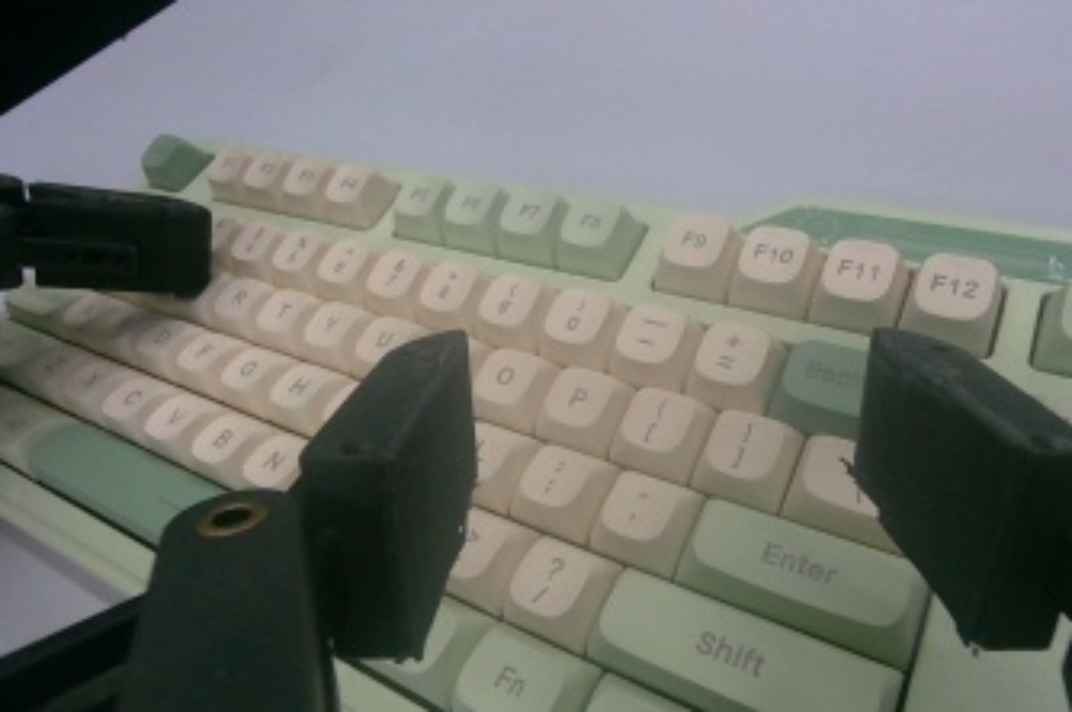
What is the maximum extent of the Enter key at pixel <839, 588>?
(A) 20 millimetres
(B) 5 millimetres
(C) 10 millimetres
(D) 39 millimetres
(D)
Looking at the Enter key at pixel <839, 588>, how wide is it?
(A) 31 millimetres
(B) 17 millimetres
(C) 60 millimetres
(B)
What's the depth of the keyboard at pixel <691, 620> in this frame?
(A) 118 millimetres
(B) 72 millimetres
(A)
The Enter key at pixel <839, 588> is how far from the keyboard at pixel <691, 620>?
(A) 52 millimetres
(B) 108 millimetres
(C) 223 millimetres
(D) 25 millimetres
(D)
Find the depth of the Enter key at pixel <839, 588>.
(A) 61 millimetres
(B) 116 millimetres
(B)
